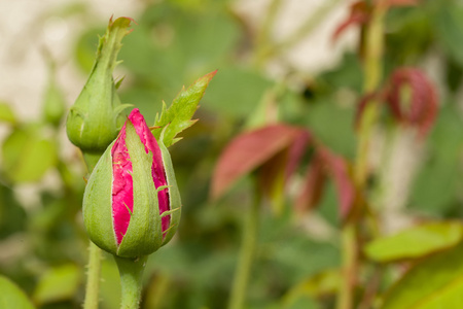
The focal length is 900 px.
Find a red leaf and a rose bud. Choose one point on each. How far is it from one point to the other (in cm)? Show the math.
Red leaf: pixel (250, 153), depth ≈ 23.7 cm
Rose bud: pixel (132, 194), depth ≈ 14.3 cm
Offset in the image plane ≈ 2.2 cm
Depth offset = 23.7 - 14.3 = 9.4 cm
Straight-line distance = √(offset in the image plane² + depth offset²) = √(2.2² + 9.4²) = 9.7 cm
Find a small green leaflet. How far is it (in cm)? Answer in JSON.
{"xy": [180, 111], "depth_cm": 14.6}
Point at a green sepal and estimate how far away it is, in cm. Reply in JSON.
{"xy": [143, 202], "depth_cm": 14.1}
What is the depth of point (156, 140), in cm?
14.6
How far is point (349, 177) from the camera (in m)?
0.24
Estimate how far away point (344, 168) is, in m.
0.24
